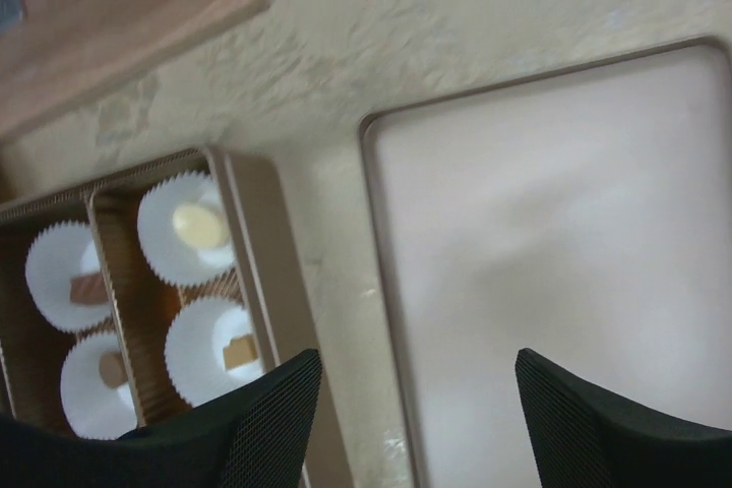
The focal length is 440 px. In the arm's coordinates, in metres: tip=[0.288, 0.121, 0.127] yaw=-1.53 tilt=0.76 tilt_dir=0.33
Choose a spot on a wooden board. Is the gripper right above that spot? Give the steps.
Wooden board: at (83, 43)
Where the gripper would land: (472, 308)
Offset right in the image ≈ -0.263 m
Offset up in the image ≈ 0.178 m
Image right, in the arm's axes = (cos(yaw), sin(yaw)) = (cos(-1.53), sin(-1.53)) = (0.041, -0.999)
Image up, in the arm's axes = (-sin(yaw), cos(yaw)) = (0.999, 0.041)
Move = offset right × image right + offset up × image up = -0.263 × (0.041, -0.999) + 0.178 × (0.999, 0.041) = (0.167, 0.270) m
Goal = tip + move = (0.288, 0.121) + (0.167, 0.270) = (0.455, 0.391) m
Distance to move = √(0.167² + 0.270²) = 0.317 m
Lined up (within 0.02 m)? 0.317 ≥ 0.02, so no
